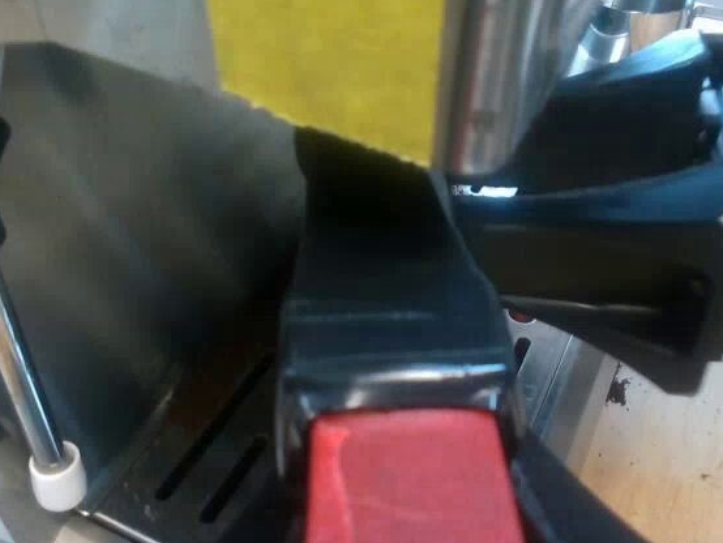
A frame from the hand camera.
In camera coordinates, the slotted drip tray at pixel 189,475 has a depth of 24.3 cm.
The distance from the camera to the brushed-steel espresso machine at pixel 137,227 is 21.8 cm.
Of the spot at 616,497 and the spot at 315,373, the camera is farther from the spot at 616,497.
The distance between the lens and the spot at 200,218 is 24.8 cm.
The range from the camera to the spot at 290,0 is 7.7 cm.
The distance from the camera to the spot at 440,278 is 9.1 cm.
